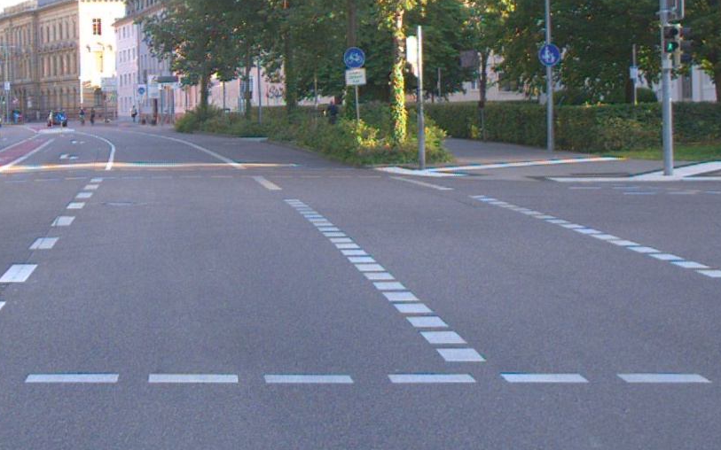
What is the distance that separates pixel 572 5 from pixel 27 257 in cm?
2950

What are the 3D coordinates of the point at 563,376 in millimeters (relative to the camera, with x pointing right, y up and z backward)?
(1150, -817, -8409)

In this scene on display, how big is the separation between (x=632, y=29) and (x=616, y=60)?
16.1ft

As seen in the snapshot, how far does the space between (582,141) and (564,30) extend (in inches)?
183

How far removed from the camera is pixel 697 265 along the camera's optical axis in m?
14.2

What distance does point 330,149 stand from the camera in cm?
4429

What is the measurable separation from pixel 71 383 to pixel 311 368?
1.47 metres

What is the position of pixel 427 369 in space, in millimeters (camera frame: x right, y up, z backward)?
(386, -809, -8621)

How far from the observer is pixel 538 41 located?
49.5m

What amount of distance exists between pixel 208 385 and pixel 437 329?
2.59 m

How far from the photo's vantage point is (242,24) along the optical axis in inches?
2442

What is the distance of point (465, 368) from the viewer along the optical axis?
8.79 m

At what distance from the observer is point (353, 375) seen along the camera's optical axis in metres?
8.48

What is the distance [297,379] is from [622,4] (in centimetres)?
3222

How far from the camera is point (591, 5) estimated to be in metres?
42.0

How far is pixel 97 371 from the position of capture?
27.7 ft

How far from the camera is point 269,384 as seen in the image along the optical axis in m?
8.13

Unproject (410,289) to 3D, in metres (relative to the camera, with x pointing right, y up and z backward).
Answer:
(0.42, -0.52, -12.34)
